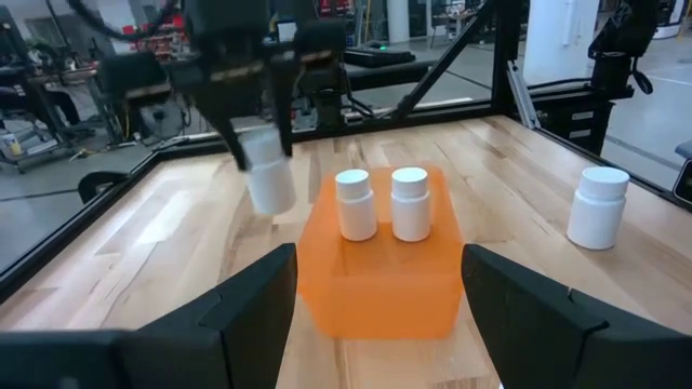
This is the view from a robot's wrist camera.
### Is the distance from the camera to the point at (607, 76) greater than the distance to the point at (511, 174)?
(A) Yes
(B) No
A

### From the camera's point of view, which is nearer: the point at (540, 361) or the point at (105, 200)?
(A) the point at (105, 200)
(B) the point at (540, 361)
B

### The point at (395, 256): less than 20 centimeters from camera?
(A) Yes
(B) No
B

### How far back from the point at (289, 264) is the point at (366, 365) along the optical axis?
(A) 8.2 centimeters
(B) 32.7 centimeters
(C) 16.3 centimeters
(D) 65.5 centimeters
C

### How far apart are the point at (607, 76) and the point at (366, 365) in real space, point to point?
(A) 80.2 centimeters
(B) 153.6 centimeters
A

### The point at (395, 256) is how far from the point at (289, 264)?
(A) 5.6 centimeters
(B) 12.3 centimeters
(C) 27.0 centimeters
C

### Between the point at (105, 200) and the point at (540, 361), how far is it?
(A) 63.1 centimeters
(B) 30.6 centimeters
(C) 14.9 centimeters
A

